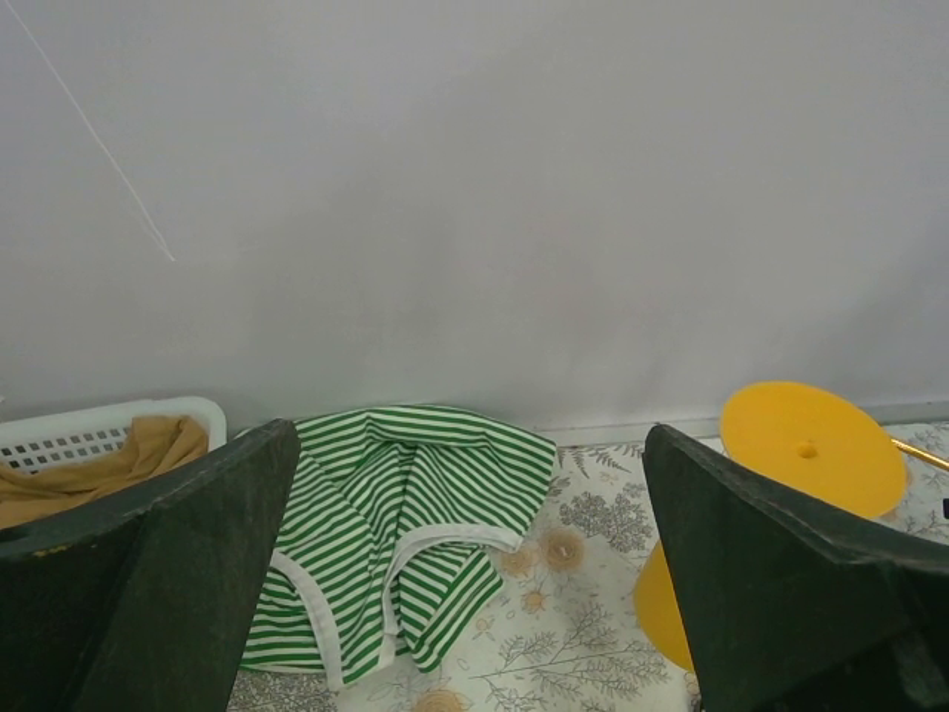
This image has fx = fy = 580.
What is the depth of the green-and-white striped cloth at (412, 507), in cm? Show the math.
Real size ~ 23.4 cm
Opposite edges: (374, 672), (436, 407)
Apparent size = sqrt((436 - 374)**2 + (672 - 407)**2) = 272 px
Distance from the camera = focal length * real size / apparent size = 580 * 23.4 / 272 = 49.9 cm
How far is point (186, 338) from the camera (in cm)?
47.5
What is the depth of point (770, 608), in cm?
8.6
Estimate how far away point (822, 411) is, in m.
0.259
